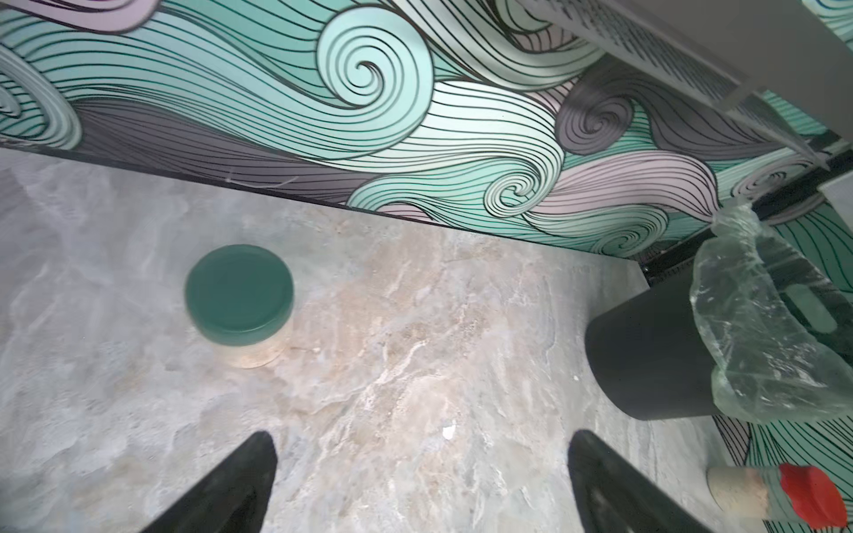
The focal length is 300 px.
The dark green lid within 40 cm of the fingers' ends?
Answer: yes
